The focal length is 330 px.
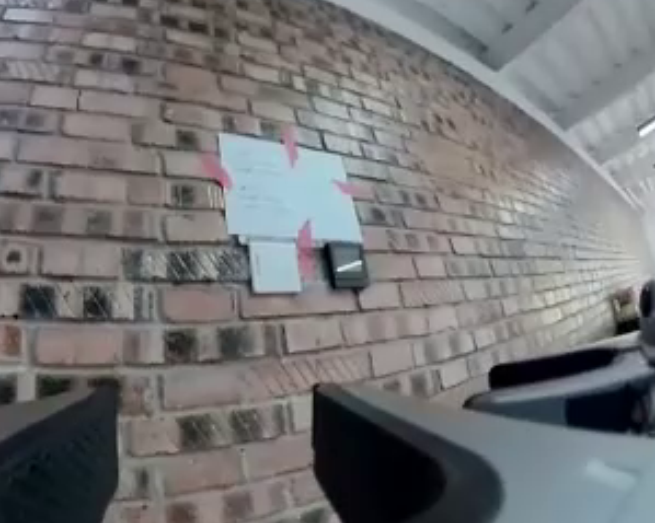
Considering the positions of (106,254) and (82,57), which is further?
(82,57)

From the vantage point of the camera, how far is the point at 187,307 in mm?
449

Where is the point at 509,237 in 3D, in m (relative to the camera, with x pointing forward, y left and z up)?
(1.156, -0.625, 0.071)

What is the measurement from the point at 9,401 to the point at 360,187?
748 mm

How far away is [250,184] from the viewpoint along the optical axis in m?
0.581

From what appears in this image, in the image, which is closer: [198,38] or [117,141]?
[117,141]

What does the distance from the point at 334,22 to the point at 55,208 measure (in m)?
1.089

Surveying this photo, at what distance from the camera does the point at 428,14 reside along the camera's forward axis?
66.31 inches

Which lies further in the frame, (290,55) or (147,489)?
(290,55)

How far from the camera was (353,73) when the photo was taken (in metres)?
0.936

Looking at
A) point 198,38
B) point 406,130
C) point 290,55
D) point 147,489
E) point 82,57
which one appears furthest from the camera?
point 406,130

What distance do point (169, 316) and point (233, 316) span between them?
0.320 feet

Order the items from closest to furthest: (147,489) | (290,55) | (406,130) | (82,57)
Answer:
(147,489) → (82,57) → (290,55) → (406,130)

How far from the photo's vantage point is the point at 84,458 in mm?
62

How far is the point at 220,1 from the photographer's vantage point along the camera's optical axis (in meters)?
0.725

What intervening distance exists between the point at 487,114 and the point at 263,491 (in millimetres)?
1687

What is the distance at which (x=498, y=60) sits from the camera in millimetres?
2004

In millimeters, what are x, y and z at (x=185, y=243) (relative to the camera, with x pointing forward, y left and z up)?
(475, 215, 24)

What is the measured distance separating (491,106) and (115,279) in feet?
6.076

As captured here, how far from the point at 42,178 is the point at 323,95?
2.245ft

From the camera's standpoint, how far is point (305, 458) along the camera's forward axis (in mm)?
496

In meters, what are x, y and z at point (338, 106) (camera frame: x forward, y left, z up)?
(0.827, -0.044, 0.398)

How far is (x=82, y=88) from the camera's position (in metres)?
0.428
